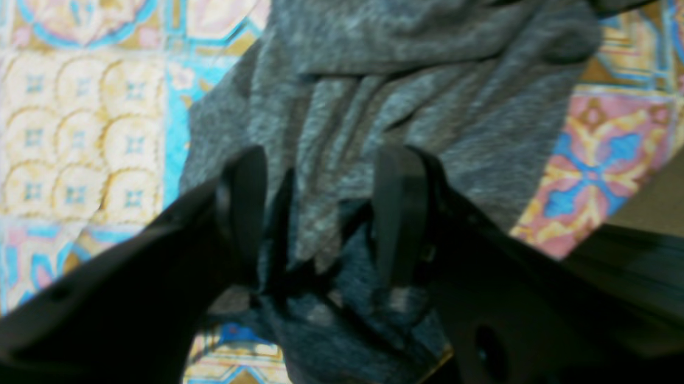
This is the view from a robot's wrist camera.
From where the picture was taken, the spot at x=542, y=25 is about 0.163 metres away.
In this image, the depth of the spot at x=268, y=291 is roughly 0.163 metres.
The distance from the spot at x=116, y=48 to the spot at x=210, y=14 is 0.054 metres.
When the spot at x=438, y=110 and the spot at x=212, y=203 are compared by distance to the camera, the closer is the spot at x=212, y=203.
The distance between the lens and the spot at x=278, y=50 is 0.159 metres.
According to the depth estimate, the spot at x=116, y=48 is 0.171 metres from the camera.
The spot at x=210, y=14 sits 0.172 metres from the camera.
